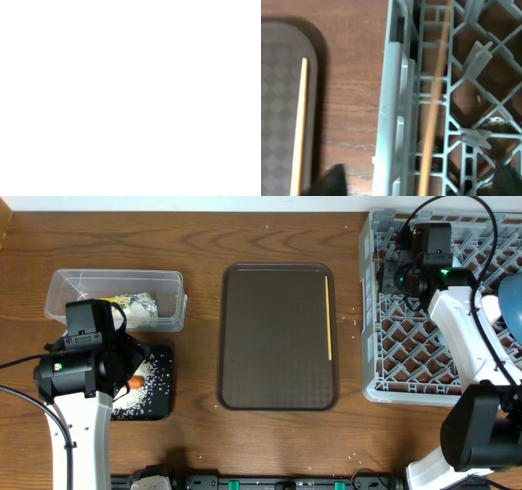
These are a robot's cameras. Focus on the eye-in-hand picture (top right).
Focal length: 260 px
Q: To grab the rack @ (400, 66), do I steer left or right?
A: left
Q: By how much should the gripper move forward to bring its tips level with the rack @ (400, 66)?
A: 8.0 centimeters
